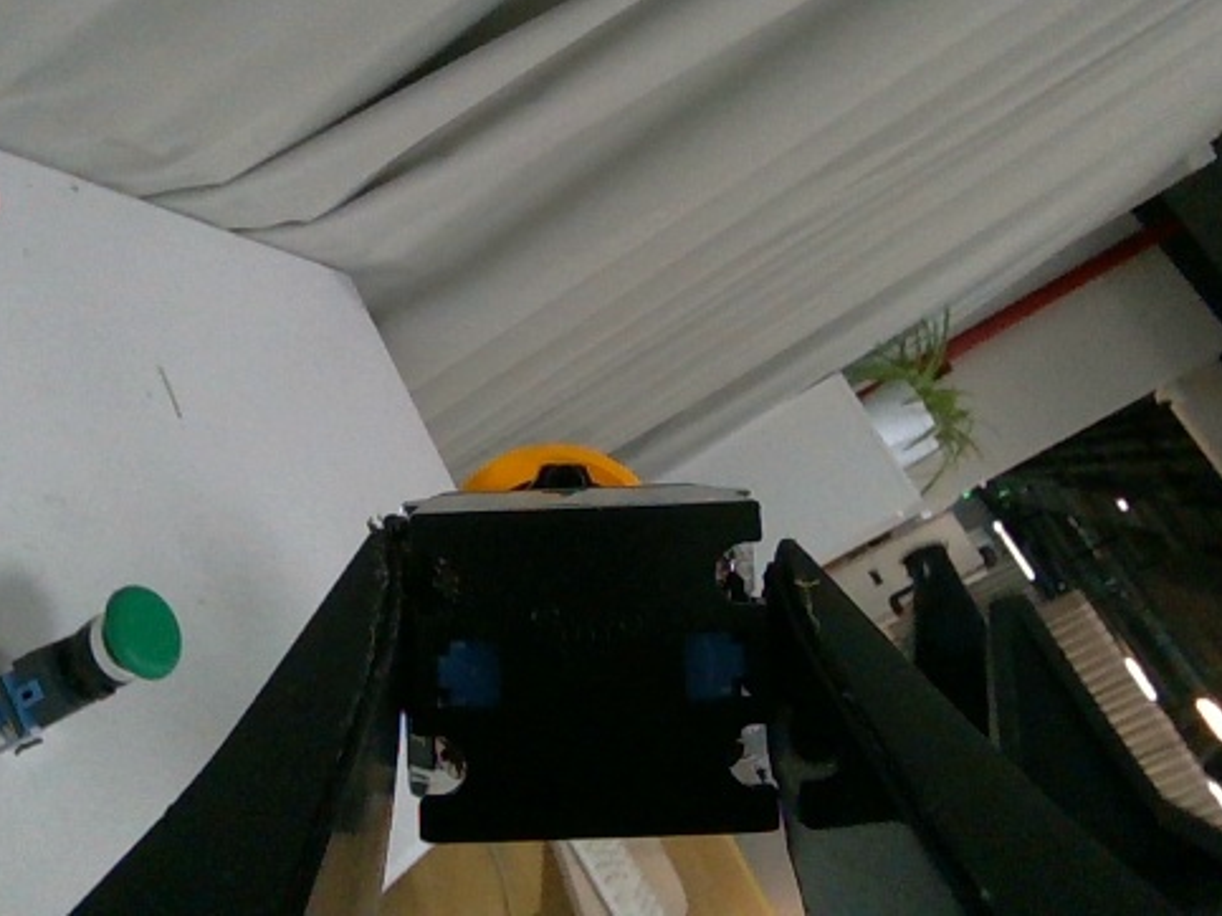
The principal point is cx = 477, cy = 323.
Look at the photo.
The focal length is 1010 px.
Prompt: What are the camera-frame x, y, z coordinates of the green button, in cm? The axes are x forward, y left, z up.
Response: (38.6, 13.1, -11.5)

